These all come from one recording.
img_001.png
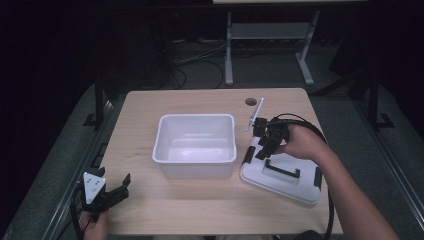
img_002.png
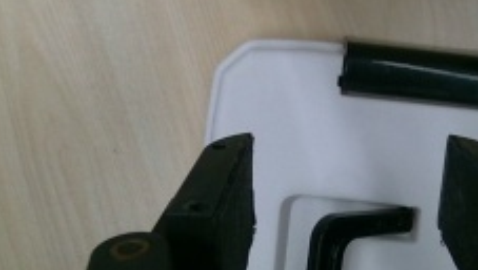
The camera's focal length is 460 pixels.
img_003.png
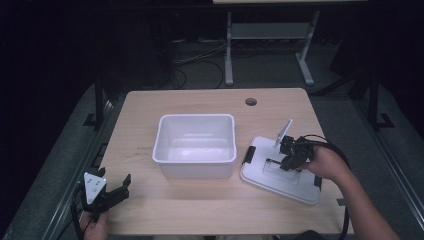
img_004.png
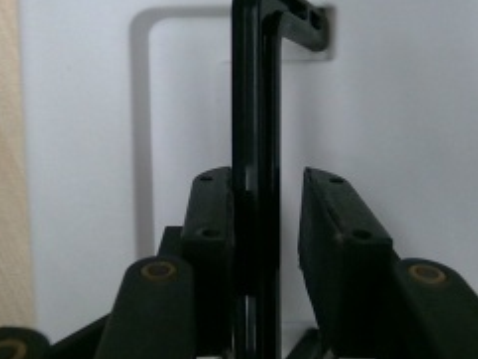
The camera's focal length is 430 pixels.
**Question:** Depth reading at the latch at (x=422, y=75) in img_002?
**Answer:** about 0.180 metres

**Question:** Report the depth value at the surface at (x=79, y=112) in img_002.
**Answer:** about 0.232 metres

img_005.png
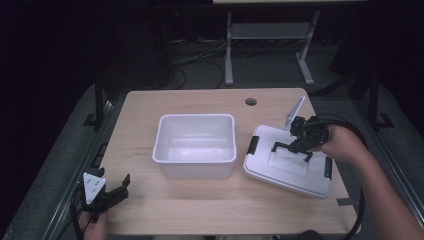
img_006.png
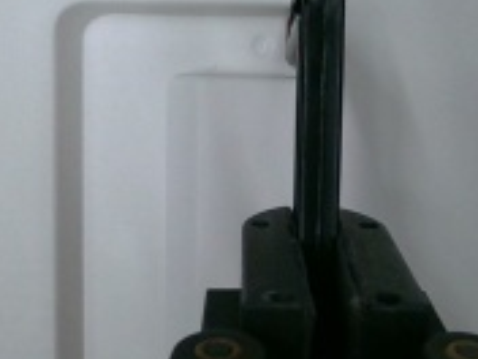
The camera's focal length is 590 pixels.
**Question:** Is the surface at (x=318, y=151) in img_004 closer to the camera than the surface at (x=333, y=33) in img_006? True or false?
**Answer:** false

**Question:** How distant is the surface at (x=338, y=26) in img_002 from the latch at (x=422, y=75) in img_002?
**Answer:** about 0.050 metres

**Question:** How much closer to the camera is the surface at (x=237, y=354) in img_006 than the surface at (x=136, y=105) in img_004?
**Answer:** 0.060 metres

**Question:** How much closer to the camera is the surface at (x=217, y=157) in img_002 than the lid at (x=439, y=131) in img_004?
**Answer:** 0.025 metres

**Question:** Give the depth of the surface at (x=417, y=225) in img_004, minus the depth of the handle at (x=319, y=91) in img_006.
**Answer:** 0.034 metres

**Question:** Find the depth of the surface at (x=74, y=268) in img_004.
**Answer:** about 0.134 metres

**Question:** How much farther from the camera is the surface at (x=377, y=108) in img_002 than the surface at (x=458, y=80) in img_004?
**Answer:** 0.074 metres

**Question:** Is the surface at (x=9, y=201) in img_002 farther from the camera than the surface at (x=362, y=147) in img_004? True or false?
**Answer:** true

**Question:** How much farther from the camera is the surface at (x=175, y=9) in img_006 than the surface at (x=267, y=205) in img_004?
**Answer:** 0.115 metres

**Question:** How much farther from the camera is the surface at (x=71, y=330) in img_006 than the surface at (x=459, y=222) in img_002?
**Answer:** 0.129 metres

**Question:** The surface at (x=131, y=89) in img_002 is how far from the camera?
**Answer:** about 0.228 metres

